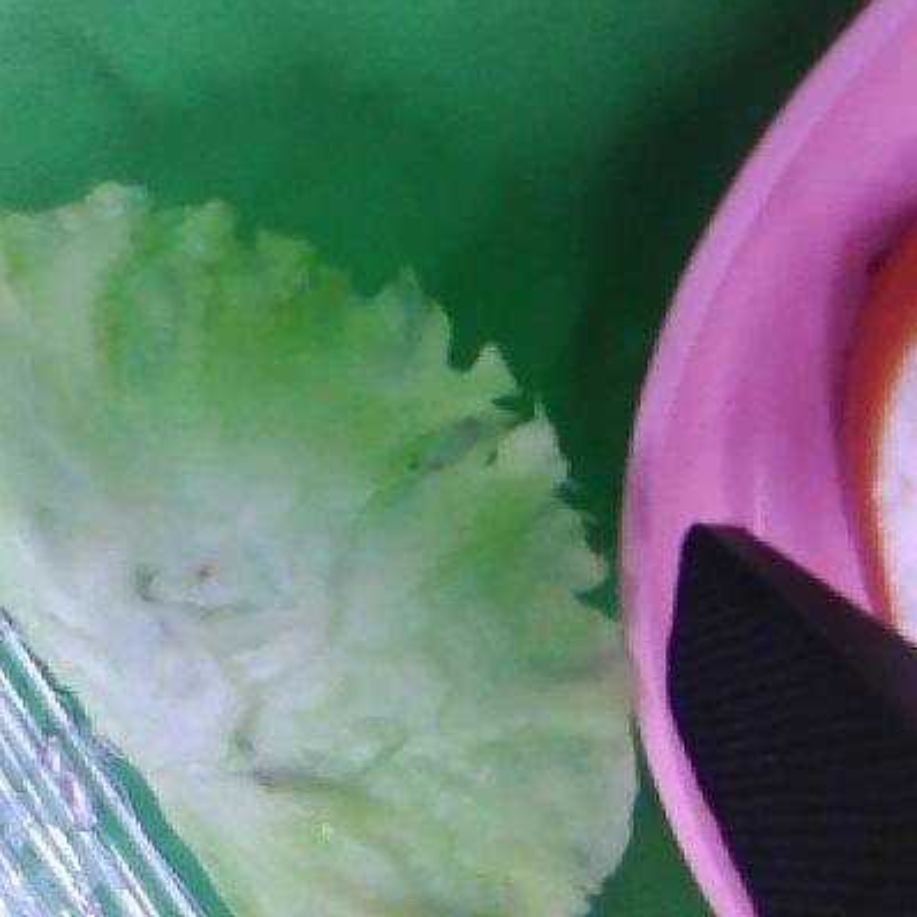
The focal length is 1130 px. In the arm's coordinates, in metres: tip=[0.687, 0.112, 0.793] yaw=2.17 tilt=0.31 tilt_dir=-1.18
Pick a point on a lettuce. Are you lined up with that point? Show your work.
Lettuce: at (263, 570)
Spot straight below the gripper: (347, 571)
Offset right in the image ≈ -0.009 m
Offset up in the image ≈ -0.001 m
Image right, in the arm's axes = (cos(yaw), sin(yaw)) = (cos(2.17), sin(2.17)) = (-0.564, 0.826)
Image up, in the arm's axes = (-sin(yaw), cos(yaw)) = (-0.826, -0.564)
Move = offset right × image right + offset up × image up = -0.009 × (-0.564, 0.826) + (-0.001) × (-0.826, -0.564) = (0.006, -0.007) m
Goal = tip + move = (0.687, 0.112) + (0.006, -0.007) = (0.693, 0.105) m
Distance to move = √(0.006² + (-0.007)²) = 0.009 m
Lined up (within 0.02 m)? 0.009 < 0.02, so yes
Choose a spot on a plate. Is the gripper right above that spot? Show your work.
Plate: at (754, 388)
Spot straight below the gripper: (347, 571)
Offset right in the image ≈ 0.043 m
Offset up in the image ≈ 0.018 m
Image right, in the arm's axes = (cos(yaw), sin(yaw)) = (cos(2.17), sin(2.17)) = (-0.564, 0.826)
Image up, in the arm's axes = (-sin(yaw), cos(yaw)) = (-0.826, -0.564)
Move = offset right × image right + offset up × image up = 0.043 × (-0.564, 0.826) + 0.018 × (-0.826, -0.564) = (-0.039, 0.025) m
Goal = tip + move = (0.687, 0.112) + (-0.039, 0.025) = (0.648, 0.137) m
Distance to move = √((-0.039)² + 0.025²) = 0.046 m
Lined up (within 0.02 m)? 0.046 ≥ 0.02, so no
